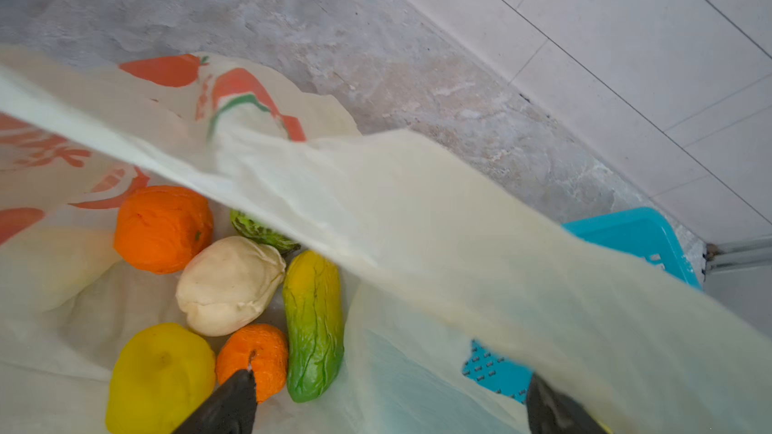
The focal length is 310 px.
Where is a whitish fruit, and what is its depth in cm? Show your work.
Pixel: (229, 286)
Endpoints: (198, 254), (259, 315)
Apparent size = sqrt((259 - 198)^2 + (315 - 254)^2) = 86 px
True size: about 6.6 cm
Distance = focal length * true size / apparent size = 310 * 6.6 / 86 = 23.8 cm
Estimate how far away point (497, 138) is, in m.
0.456
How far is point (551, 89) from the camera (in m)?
0.478
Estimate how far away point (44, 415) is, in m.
0.227
